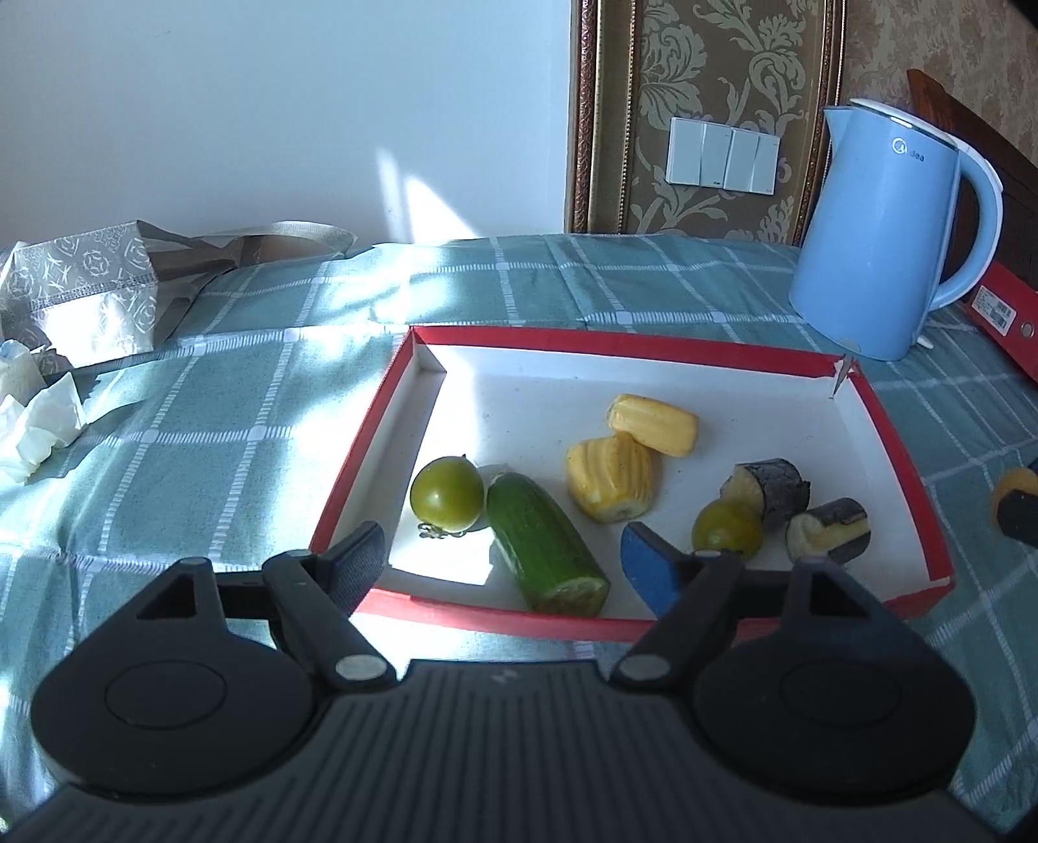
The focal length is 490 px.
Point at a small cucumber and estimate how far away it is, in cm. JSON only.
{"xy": [560, 578], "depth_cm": 17.9}
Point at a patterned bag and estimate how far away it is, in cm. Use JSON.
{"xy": [106, 294], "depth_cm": 32.3}
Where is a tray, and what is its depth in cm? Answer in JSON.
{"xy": [499, 396], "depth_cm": 30.9}
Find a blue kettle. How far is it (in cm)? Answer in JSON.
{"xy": [867, 279], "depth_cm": 33.3}
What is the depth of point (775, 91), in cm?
46.7
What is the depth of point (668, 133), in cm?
50.7
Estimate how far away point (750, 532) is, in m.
0.193
